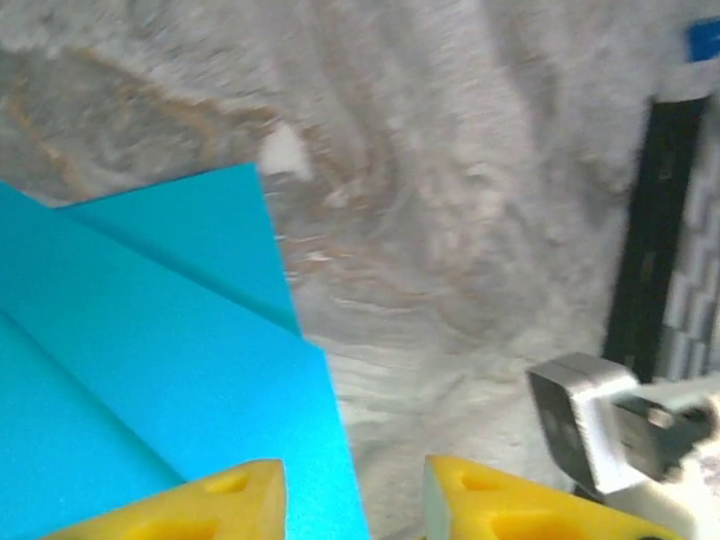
- Camera-to-point at (81,309) range? Use a full sentence.
- From where the picture was taken, the point at (81,309) is about 12.7 centimeters away.
- What's the z-distance of the point at (108,227) from the camera? Use a full sentence.
- The camera's distance to the point at (108,227) comes out to 13.4 centimeters.
- Length of the straight line joining the point at (474,155) and the point at (321,211)? Use a full sentence.
- A string stretched from the point at (474,155) to the point at (321,211) would measure 10.1 centimeters.
- Guess how far the point at (481,521) is from the lens. Use a full sentence.
- The picture puts the point at (481,521) at a depth of 6.7 centimeters.
- Estimate the camera's range to the point at (321,211). Use a full sentence.
- From the lens, the point at (321,211) is about 18.9 centimeters away.
- Is the camera more than 10 centimeters away from the point at (474,155)? True or false?
- True
- Which one is more in the foreground, the point at (432,179) or the point at (525,193)? Use a full sentence.
- Comparing how far the point at (432,179) and the point at (525,193) are from the camera, the nearer is the point at (432,179).
